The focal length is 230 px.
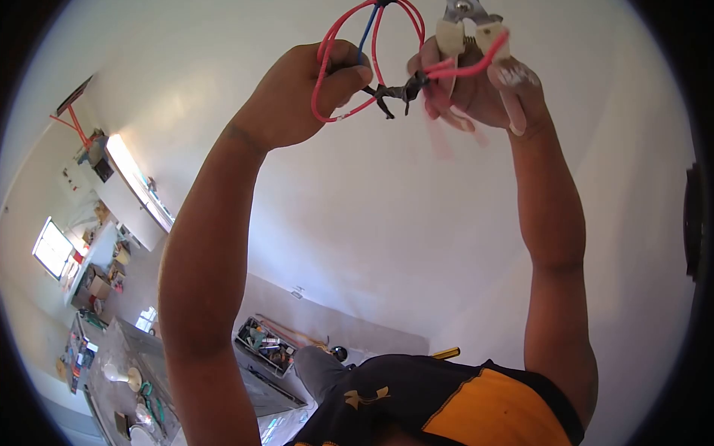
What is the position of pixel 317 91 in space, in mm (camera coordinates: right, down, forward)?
(-26, -90, 138)

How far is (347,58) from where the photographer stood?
160 millimetres

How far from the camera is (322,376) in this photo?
1.785ft

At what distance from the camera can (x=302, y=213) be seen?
123.4 centimetres

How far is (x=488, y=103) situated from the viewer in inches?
6.87

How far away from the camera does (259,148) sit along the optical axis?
157 millimetres

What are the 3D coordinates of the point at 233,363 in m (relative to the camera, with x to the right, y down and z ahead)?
(-0.126, 0.145, 0.180)

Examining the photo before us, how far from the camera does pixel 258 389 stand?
129.7 cm

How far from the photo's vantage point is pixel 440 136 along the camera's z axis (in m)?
0.617

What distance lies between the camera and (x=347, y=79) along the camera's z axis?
0.511 feet

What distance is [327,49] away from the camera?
0.419ft

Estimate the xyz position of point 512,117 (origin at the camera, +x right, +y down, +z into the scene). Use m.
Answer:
(0.131, -0.087, 0.147)
